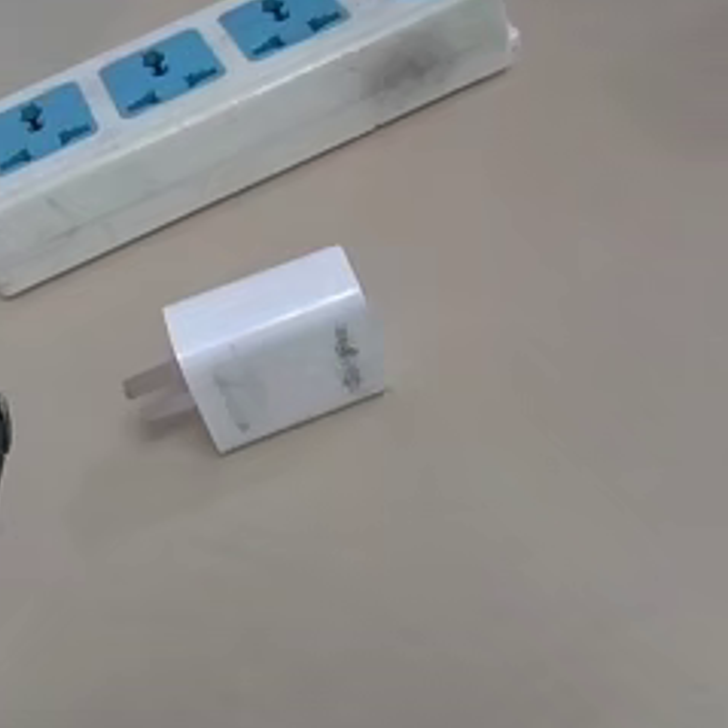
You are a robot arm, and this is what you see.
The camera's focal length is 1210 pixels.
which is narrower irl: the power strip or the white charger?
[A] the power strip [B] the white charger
B
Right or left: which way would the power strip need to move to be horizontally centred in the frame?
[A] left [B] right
B
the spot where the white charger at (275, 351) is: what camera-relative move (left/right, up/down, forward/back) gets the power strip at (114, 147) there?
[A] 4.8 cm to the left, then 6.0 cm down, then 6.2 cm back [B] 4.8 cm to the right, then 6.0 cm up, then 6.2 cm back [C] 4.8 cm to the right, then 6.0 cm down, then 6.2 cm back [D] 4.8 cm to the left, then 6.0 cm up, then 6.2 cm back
C
